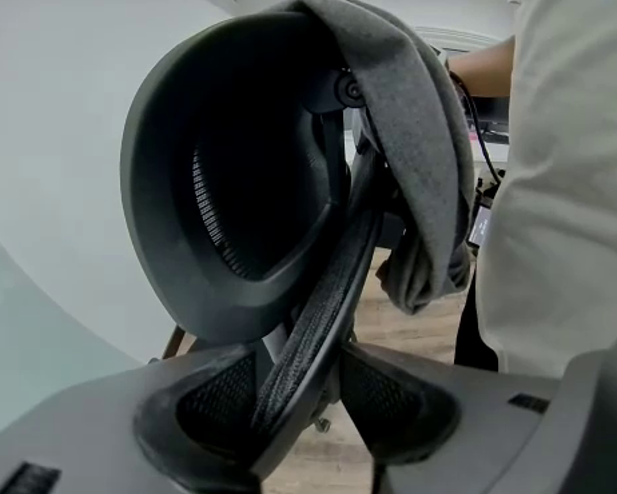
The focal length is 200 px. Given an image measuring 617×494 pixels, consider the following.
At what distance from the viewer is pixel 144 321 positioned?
0.98 m

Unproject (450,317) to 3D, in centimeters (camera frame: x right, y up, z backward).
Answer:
(92.6, -45.9, -113.6)

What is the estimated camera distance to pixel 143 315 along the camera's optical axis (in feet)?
3.20

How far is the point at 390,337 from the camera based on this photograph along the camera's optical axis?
44.20 inches

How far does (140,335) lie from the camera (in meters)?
0.93

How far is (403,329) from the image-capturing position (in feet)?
3.75

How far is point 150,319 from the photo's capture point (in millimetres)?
1018

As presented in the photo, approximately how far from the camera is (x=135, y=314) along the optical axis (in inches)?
36.25

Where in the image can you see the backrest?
[318,302]

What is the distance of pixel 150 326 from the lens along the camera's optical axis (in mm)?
1012

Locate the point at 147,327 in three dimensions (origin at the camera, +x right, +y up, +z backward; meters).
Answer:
(-0.983, -0.509, -0.988)
